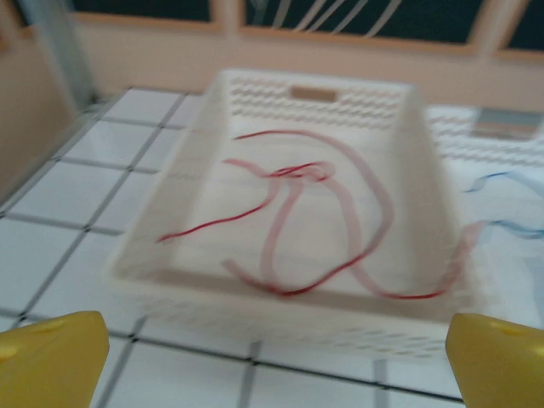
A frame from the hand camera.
[request] Depth-wise, which is further back, pixel [146, 200] or pixel [540, 127]?
[reply] Pixel [540, 127].
[request] Give me the depth of pixel [479, 9]. (in inches)
[reply] About 16.8 inches.
[request] How far is pixel [146, 200] away from pixel [248, 349] (inches)?
[reply] About 5.7 inches.
